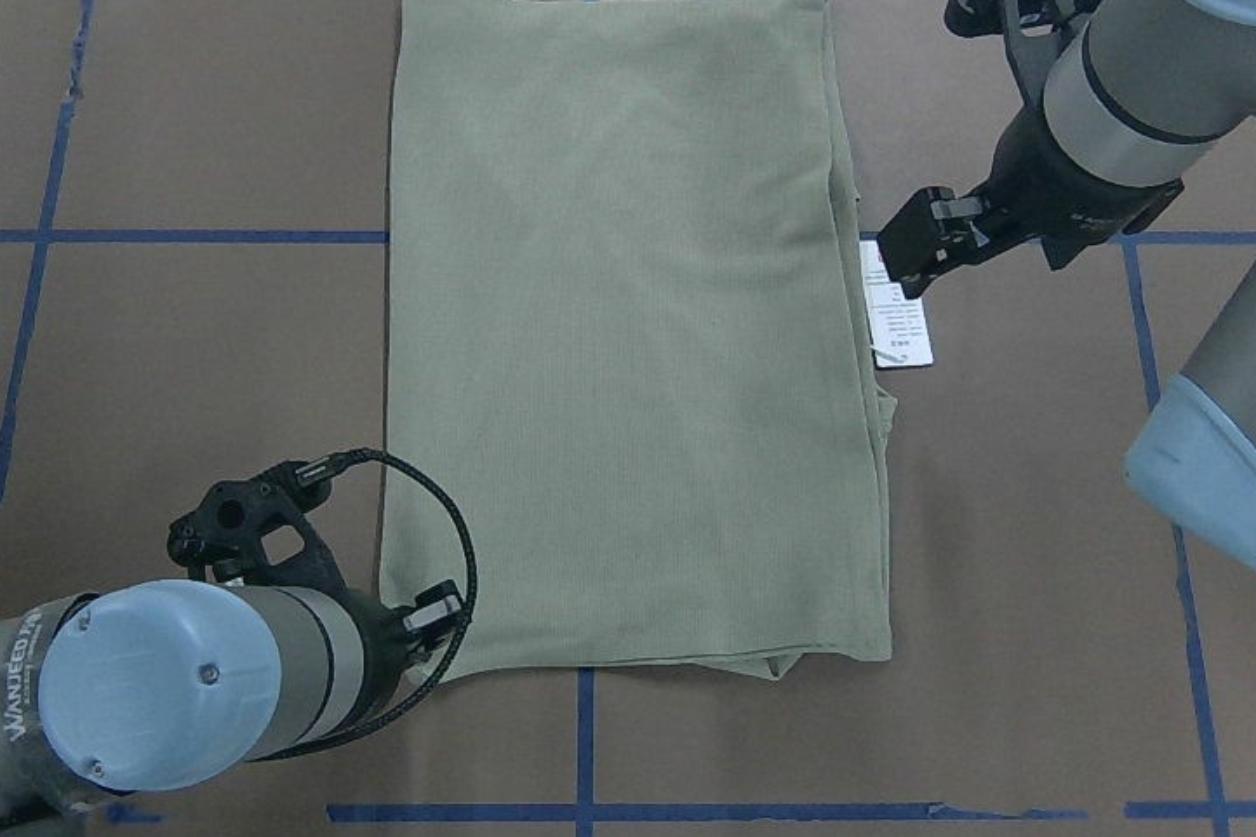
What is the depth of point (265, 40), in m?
0.964
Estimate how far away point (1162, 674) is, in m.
0.791
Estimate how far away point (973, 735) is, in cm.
78.3
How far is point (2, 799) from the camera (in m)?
0.474
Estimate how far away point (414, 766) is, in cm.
76.6
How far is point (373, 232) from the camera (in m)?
0.900
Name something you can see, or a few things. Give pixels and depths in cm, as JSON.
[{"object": "green long-sleeve shirt", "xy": [637, 420], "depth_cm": 85.0}]
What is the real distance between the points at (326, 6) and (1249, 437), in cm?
77.7
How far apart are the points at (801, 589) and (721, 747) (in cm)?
11.3
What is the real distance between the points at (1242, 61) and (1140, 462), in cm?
15.3
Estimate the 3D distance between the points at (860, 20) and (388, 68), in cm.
37.5
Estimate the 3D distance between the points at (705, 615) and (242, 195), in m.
0.461
